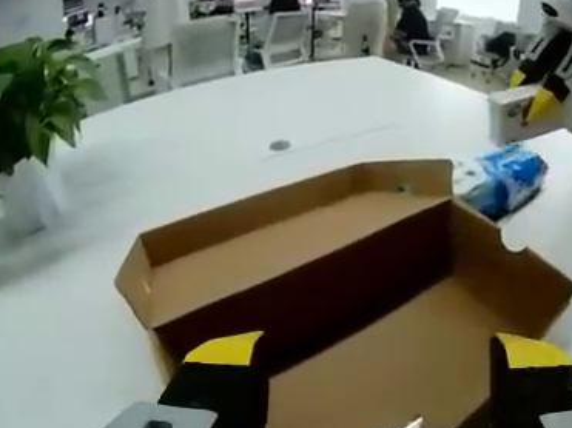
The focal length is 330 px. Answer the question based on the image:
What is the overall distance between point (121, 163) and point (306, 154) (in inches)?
15.02

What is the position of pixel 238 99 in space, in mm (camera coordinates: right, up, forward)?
(-139, 301, 836)

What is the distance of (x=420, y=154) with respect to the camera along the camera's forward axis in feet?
1.75

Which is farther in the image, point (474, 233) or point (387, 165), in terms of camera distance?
point (387, 165)

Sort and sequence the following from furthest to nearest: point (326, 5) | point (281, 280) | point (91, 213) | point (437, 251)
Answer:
point (326, 5), point (91, 213), point (437, 251), point (281, 280)

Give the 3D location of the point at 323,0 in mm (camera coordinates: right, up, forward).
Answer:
(292, 2539, 3310)

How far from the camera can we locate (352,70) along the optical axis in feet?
3.38

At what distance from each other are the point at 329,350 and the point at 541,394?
230mm

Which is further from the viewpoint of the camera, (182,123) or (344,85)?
(344,85)

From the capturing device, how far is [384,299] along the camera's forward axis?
306 millimetres

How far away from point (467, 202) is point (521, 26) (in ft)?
16.91

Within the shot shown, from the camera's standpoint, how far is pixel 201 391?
0.261 feet

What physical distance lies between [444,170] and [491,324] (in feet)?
0.54

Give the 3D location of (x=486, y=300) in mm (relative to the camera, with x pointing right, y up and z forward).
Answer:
(195, -91, 274)

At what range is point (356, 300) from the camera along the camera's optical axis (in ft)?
0.95

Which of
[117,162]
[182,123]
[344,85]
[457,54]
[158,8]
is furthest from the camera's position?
[457,54]

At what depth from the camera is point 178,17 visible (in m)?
2.18

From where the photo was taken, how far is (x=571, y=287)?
18.4 centimetres

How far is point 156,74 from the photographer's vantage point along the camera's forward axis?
2.16 meters

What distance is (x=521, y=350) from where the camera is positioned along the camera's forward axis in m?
0.08

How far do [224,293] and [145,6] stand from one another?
2790mm

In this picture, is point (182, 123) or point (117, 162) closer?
point (117, 162)

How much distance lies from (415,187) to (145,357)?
33.9 centimetres
